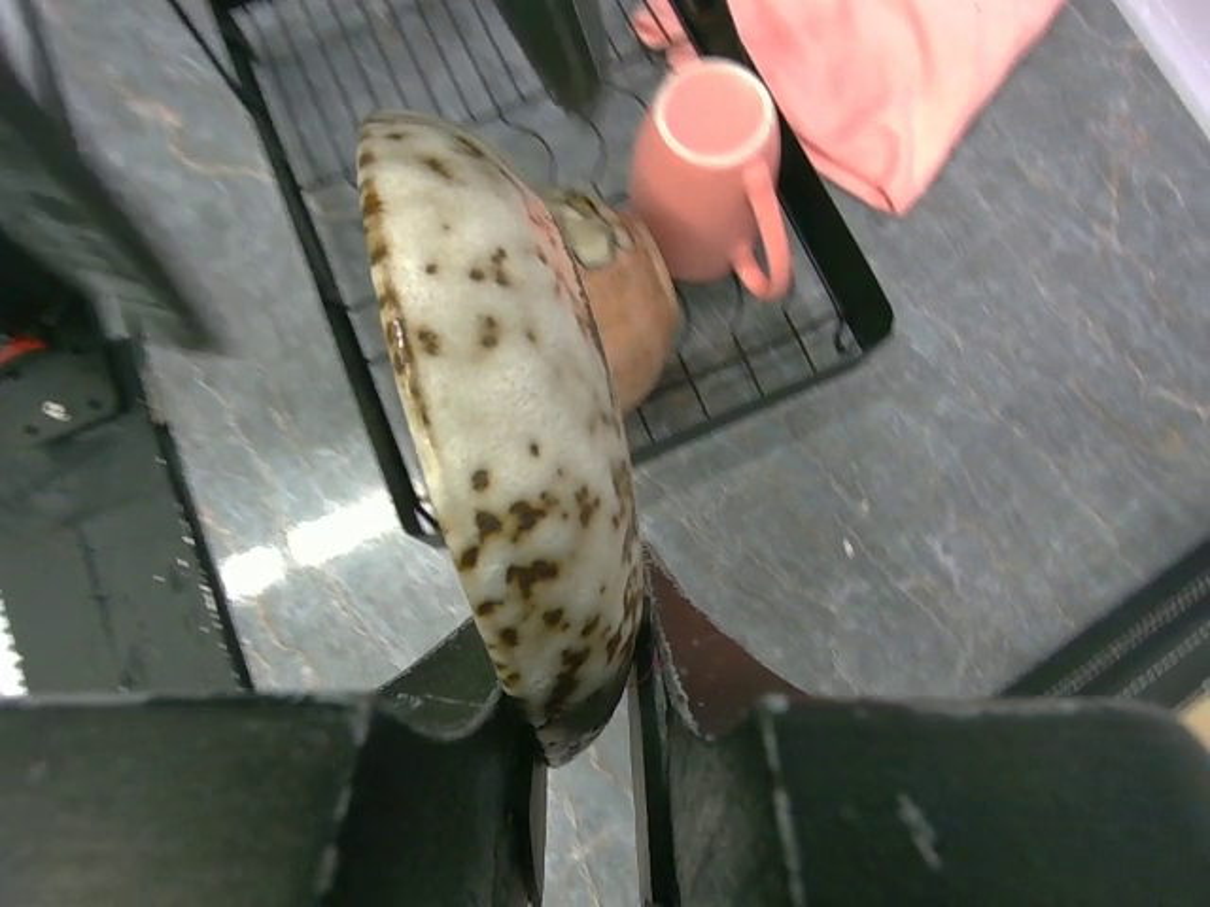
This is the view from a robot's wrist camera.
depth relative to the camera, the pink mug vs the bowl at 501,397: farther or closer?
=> Farther.
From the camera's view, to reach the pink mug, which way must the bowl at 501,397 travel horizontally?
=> Right.
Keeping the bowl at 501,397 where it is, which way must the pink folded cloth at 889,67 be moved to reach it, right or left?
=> Left.
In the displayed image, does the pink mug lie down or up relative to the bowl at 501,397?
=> Up.
